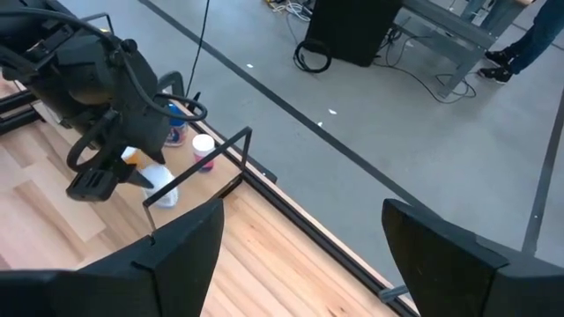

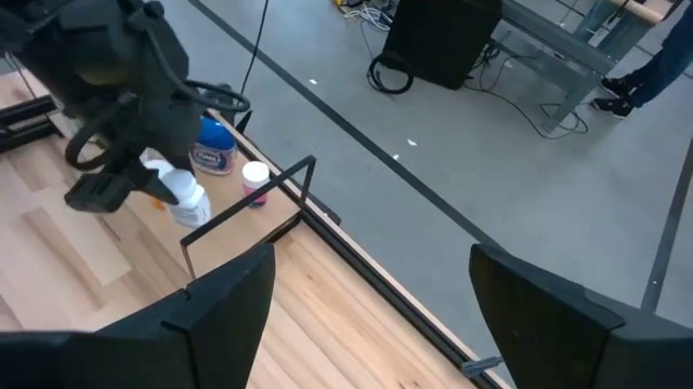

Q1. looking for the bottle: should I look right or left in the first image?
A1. Left.

